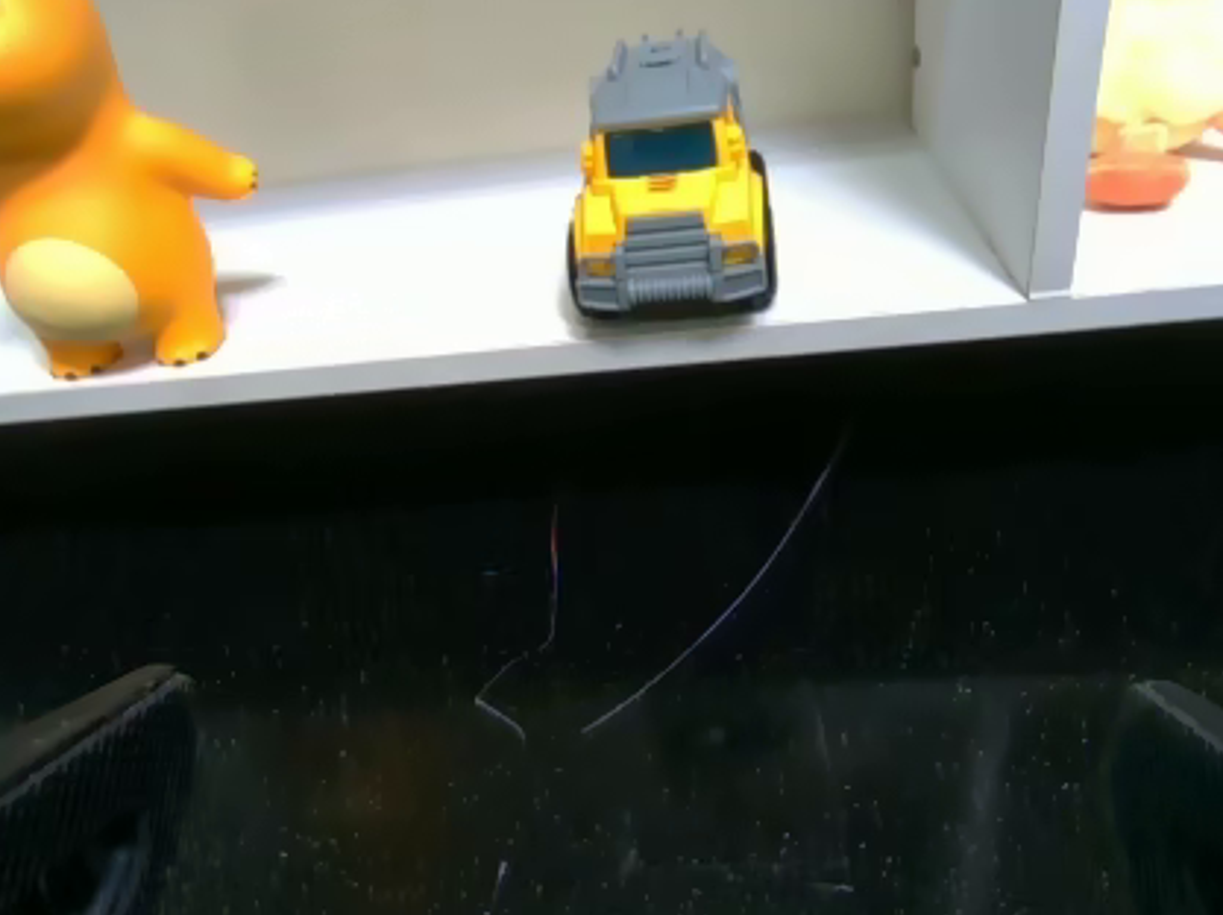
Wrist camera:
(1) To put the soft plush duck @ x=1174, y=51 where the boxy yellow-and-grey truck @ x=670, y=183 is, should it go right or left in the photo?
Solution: Left.
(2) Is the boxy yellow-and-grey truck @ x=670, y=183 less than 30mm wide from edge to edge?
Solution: No.
